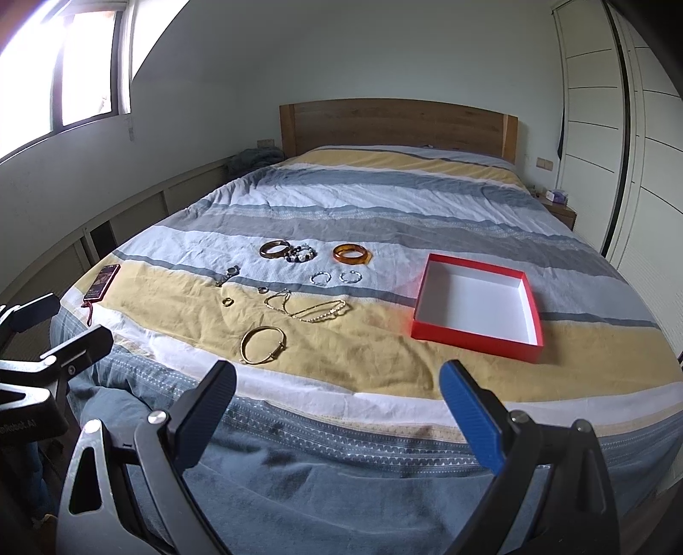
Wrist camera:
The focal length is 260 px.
Comparing how far the open red box at (476,305) and the spot at pixel (541,202) are from the camera, the farther is the spot at pixel (541,202).
Going straight from the spot at pixel (340,270) to the open red box at (476,305) covers 26.4 centimeters.
From where the picture was taken, the spot at pixel (422,313) is about 41.0 centimeters away.
Of the spot at pixel (340,270) and the spot at pixel (471,132), the shallower in depth is the spot at pixel (340,270).
From the lens, the spot at pixel (544,397) is about 24.5 centimeters away.
The 3D distance between the spot at pixel (422,313) and the spot at pixel (541,202) comes to 175.2 centimeters.
Measured from the camera, the closer of the spot at pixel (240,82) and the spot at pixel (409,389) is the spot at pixel (409,389).
As the crow flies, the spot at pixel (409,389) to the spot at pixel (471,132) is 194.8 centimeters.
